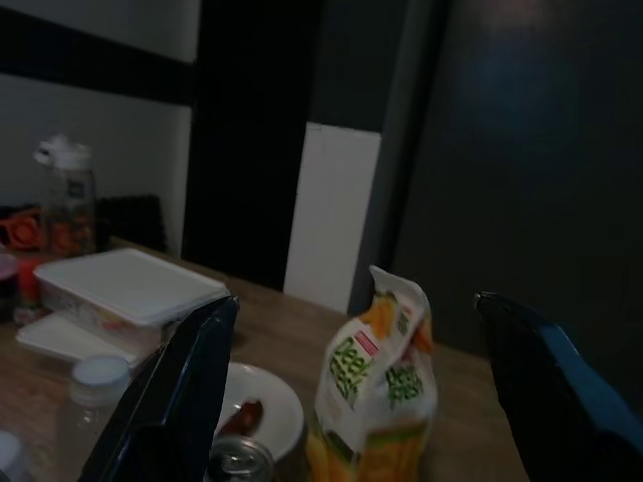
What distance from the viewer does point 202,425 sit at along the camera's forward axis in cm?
7.9

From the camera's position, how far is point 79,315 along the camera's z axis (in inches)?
18.69

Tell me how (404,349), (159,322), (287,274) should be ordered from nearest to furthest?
(404,349), (159,322), (287,274)

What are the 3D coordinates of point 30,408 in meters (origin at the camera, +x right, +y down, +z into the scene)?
(-0.301, 0.178, 0.419)

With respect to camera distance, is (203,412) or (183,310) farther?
(183,310)

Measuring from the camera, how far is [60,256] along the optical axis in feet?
2.120

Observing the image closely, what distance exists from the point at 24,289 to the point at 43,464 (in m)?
0.254

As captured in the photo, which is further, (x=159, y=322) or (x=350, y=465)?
(x=159, y=322)

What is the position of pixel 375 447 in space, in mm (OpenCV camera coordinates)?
(37, 148, 285)

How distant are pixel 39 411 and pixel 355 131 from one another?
58.9 cm

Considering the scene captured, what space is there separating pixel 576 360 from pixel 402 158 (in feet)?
2.455

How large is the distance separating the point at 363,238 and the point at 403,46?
13.27 inches

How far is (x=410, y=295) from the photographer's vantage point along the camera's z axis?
0.281 meters

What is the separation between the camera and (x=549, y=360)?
7.5 centimetres

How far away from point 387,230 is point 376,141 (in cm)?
19.8

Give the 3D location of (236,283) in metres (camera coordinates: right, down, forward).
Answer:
(-0.171, 0.095, 0.817)

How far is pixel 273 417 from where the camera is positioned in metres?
0.417

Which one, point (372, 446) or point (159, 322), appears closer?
point (372, 446)

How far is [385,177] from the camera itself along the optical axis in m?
0.762

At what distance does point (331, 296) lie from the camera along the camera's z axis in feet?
2.560

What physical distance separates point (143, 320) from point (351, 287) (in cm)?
41.2

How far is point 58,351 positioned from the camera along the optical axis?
0.435 m

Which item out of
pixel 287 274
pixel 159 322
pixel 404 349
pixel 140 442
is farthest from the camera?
pixel 287 274
